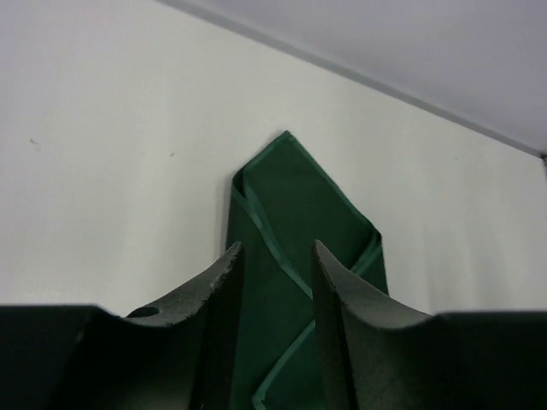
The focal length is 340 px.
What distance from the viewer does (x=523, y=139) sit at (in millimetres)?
708

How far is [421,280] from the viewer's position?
485mm

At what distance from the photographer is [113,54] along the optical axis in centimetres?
37.9

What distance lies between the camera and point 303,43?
1.625 ft

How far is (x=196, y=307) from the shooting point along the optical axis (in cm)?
8.0

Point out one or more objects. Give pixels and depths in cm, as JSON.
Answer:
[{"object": "napkin", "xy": [299, 205], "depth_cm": 42.8}]

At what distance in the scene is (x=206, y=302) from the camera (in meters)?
0.084

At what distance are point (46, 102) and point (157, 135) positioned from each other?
0.110m

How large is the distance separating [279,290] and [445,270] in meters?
0.285

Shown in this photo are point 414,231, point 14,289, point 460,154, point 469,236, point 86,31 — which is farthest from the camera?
point 460,154

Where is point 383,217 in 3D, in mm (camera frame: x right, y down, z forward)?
(152, 15, 485)

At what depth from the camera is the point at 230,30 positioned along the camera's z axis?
466mm

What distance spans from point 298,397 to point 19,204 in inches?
13.17

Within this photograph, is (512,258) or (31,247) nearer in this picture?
(31,247)

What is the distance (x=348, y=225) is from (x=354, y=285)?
361 mm

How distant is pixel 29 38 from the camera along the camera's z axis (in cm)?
34.6

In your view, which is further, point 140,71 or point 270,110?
point 270,110

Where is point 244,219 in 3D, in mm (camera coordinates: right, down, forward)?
(-38, 14, 388)
